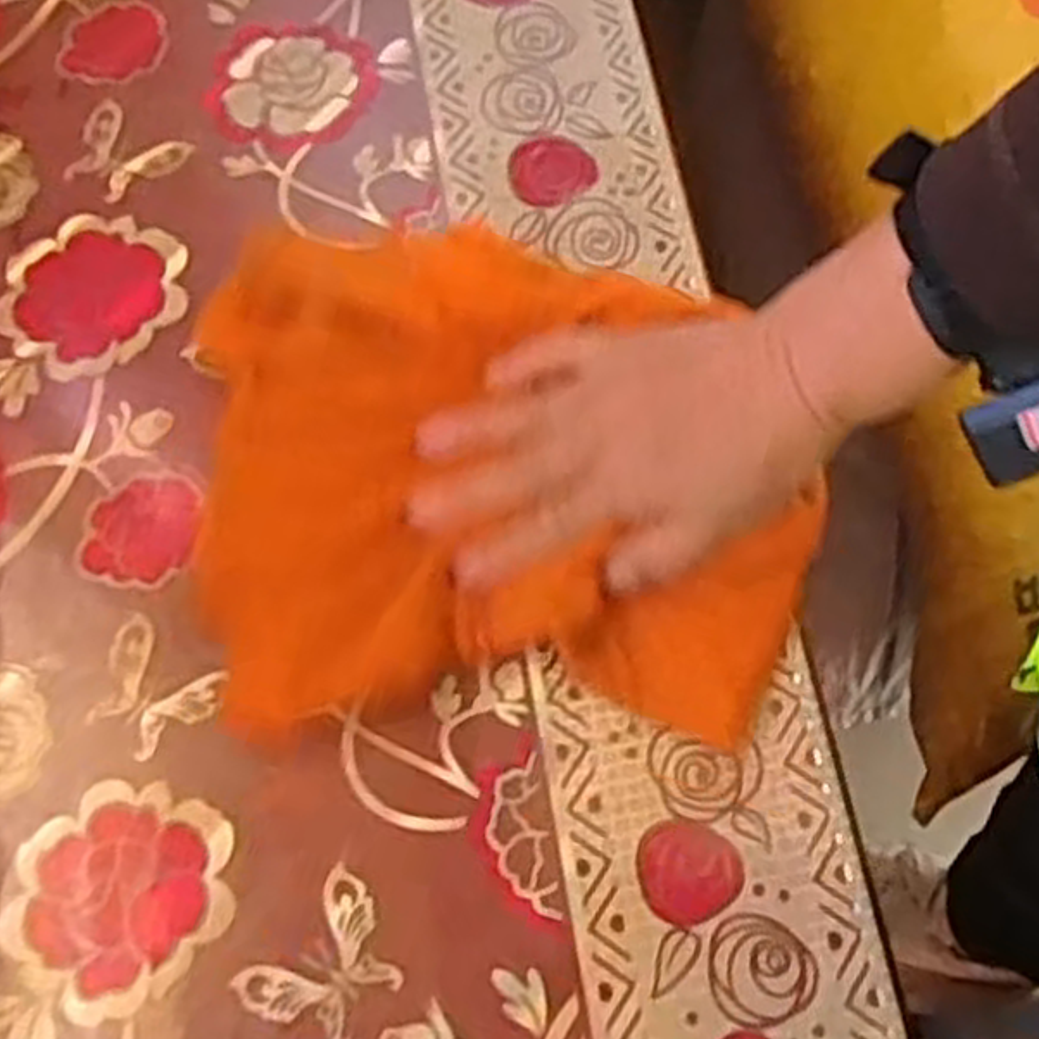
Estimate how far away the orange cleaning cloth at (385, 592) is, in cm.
46.3
